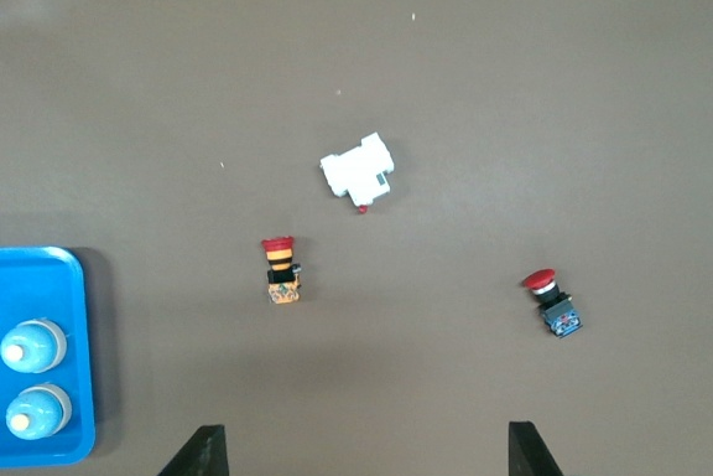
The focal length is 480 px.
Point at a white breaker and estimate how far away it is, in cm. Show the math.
Location: (360, 171)
Opposite edges: (330, 189), (391, 159)
Apparent size = √((391 - 330)² + (189 - 159)²) = 68 px
Real size ≈ 7.8 cm
Distance = focal length · real size / apparent size = 480 · 7.8 / 68 = 55.1 cm
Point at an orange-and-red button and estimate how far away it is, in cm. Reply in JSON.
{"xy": [284, 270], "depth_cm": 56.5}
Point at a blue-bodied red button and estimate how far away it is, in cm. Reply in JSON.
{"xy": [552, 305], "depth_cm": 57.0}
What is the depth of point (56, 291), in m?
0.589
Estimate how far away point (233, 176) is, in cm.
58.2
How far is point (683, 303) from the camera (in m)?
0.589
